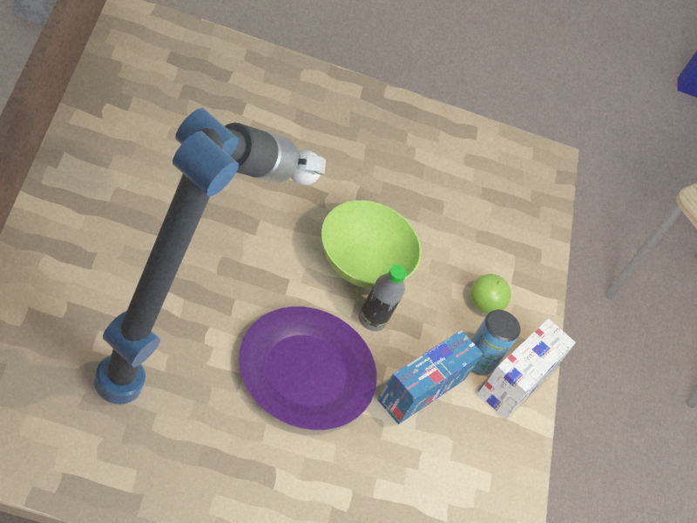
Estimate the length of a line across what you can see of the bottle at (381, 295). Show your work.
Actual size ≈ 5.2 cm
Edges: (371, 290), (397, 304)
Size in pixels = √((397 - 371)² + (304 - 290)²) = 30 px
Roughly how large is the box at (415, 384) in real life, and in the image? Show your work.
Actual size ≈ 19.3 cm
Edges: (383, 407), (475, 345)
Size in pixels = √((475 - 383)² + (407 - 345)²) = 111 px
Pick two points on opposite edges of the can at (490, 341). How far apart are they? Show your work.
Actual size ≈ 6.5 cm
Edges: (475, 331), (506, 352)
Size in pixels = √((506 - 475)² + (352 - 331)²) = 37 px
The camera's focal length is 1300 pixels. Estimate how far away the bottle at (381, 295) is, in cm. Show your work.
Distance from the camera = focal length × actual size / size in pixels = 1300 × 5.2 / 30 = 225.3 cm
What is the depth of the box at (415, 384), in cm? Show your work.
Distance from the camera = focal length × actual size / size in pixels = 1300 × 19.3 / 111 = 226.0 cm
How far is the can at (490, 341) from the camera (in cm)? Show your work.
Distance from the camera = focal length × actual size / size in pixels = 1300 × 6.5 / 37 = 228.4 cm
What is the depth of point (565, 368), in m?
3.52
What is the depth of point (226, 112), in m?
2.54
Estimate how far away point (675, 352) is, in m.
3.67
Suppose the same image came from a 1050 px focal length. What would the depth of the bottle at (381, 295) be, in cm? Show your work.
Distance from the camera = focal length × actual size / size in pixels = 1050 × 5.2 / 30 = 182.0 cm
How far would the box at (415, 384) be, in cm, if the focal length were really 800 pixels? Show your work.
Distance from the camera = focal length × actual size / size in pixels = 800 × 19.3 / 111 = 139.1 cm
